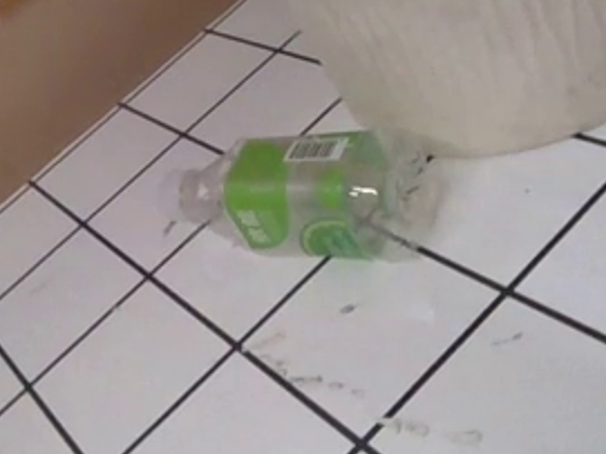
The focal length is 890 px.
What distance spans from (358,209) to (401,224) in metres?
0.030

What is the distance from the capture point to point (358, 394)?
0.425 meters

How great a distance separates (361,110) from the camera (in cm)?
54.2

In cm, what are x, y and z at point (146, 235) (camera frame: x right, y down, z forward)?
(-10.4, 0.6, 58.0)

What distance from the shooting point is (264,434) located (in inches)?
16.92

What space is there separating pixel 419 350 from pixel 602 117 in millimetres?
158

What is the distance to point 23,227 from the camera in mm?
654

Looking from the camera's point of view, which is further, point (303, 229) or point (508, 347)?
point (303, 229)

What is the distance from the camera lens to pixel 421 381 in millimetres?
418

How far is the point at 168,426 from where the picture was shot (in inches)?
18.00

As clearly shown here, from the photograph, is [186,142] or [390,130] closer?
[390,130]

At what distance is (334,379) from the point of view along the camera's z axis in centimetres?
43.7

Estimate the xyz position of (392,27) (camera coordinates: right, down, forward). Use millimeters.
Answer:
(43, -98, 444)

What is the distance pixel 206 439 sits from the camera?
1.445 feet

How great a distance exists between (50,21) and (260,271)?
14.44 inches

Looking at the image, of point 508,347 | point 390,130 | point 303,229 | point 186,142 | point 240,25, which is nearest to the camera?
point 508,347

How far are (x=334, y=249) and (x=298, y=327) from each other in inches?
1.81

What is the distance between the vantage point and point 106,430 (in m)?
0.472

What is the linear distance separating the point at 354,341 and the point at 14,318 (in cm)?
25.2

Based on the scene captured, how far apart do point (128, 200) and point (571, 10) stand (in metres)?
0.325

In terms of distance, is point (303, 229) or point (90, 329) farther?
point (90, 329)

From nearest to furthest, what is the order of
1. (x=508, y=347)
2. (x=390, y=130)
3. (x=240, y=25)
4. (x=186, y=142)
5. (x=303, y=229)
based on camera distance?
1. (x=508, y=347)
2. (x=303, y=229)
3. (x=390, y=130)
4. (x=186, y=142)
5. (x=240, y=25)

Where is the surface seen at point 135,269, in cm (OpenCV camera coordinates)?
(-10.8, 2.7, 55.9)
